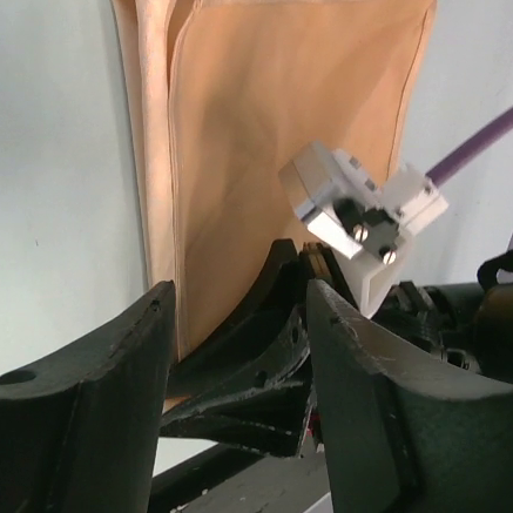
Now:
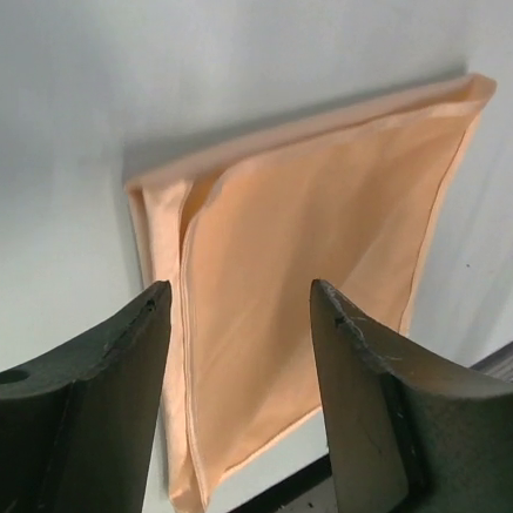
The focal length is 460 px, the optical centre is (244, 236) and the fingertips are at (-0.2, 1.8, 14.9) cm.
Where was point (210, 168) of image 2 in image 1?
out of view
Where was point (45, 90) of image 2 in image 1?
out of view
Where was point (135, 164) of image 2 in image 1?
out of view
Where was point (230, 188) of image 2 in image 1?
[212, 16]
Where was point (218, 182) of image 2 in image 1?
out of view
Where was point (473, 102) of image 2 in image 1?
out of view
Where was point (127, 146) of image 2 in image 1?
out of view
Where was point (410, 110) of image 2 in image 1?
out of view
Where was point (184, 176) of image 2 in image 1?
out of view
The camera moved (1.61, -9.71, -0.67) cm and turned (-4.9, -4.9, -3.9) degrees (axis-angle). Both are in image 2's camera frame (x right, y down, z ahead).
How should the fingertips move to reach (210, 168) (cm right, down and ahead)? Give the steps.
Match in image 1: out of view, so can't triangulate
Estimated depth ≈ 19.2 cm
Right of the camera = (x - centre x) × depth / focal length = (210 - 244) × 19.2 / 460 = -1.4 cm
Down from the camera = (y - centre y) × depth / focal length = (168 - 236) × 19.2 / 460 = -2.8 cm
From the fingertips = (right, down, depth) - fingertips = (-1.4, -2.8, 19.2) - (-0.2, 1.8, 14.9) = (-1.2, -4.6, 4.3) cm
Between the fingers? no
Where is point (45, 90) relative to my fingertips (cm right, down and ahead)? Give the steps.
Match in image 1: out of view, so can't triangulate
Estimated depth ≈ 14.5 cm
Right of the camera = (x - centre x) × depth / focal length = (45 - 244) × 14.5 / 460 = -6.3 cm
Down from the camera = (y - centre y) × depth / focal length = (90 - 236) × 14.5 / 460 = -4.6 cm
From the fingertips = (right, down, depth) - fingertips = (-6.3, -4.6, 14.5) - (-0.2, 1.8, 14.9) = (-6.1, -6.4, -0.4) cm
Between the fingers? no
